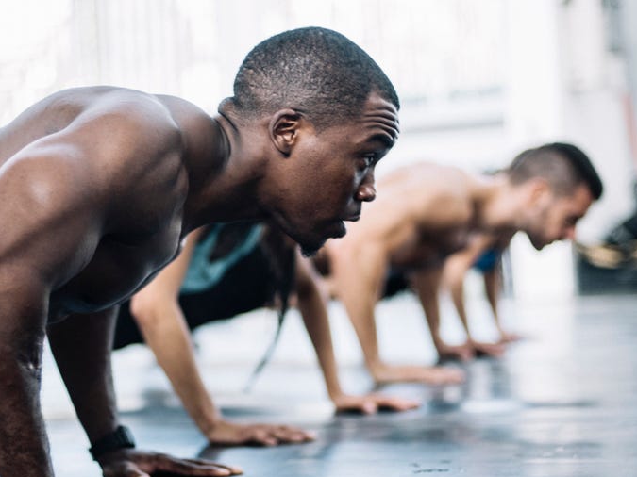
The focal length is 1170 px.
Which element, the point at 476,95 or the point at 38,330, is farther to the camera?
the point at 476,95

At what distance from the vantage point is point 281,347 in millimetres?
4952

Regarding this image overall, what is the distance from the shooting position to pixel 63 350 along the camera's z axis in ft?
6.12

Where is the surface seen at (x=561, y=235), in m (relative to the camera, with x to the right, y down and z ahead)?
(0.82, -0.01, 3.99)

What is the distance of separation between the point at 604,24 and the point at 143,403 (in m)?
6.40

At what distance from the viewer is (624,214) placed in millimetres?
8875

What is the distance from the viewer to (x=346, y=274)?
11.1ft

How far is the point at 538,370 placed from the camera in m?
3.50

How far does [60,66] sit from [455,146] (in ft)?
9.80

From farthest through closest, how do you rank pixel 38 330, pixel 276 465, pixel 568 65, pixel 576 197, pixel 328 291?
pixel 568 65 > pixel 328 291 > pixel 576 197 > pixel 276 465 > pixel 38 330

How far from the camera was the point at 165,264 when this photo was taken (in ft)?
5.20

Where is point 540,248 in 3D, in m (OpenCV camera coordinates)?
(0.77, 0.04, 4.09)

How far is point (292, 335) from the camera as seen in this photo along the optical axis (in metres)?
5.69

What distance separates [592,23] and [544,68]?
70 centimetres

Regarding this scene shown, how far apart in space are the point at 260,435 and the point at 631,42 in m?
7.76

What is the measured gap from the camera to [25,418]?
1.29m

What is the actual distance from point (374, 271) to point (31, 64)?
5.85 metres

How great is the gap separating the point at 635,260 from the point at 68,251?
7.01 meters

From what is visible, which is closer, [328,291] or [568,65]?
[328,291]

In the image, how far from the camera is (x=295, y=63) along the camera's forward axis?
1581 mm

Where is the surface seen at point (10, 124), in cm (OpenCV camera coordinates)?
(-39, -15, 149)

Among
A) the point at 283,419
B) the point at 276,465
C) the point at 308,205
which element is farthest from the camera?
the point at 283,419

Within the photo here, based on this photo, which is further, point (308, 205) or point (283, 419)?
point (283, 419)
